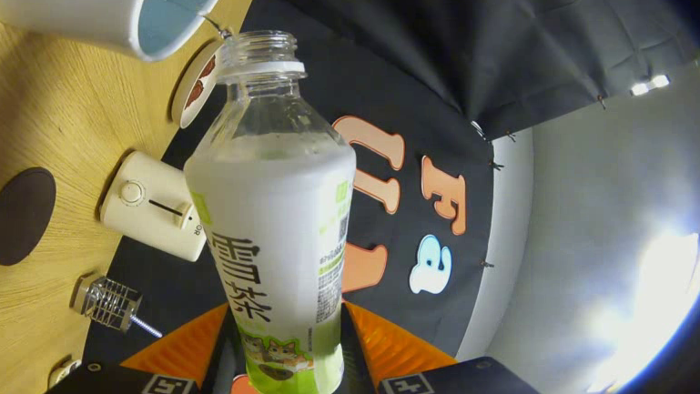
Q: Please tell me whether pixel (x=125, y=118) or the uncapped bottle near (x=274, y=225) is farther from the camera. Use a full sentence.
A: Between the uncapped bottle near (x=274, y=225) and pixel (x=125, y=118), the one that lies farther from the camera is pixel (x=125, y=118).
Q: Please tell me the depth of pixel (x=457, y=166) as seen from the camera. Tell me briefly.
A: From the lens, pixel (x=457, y=166) is about 1218 millimeters away.
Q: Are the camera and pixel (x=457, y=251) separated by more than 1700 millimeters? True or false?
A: false
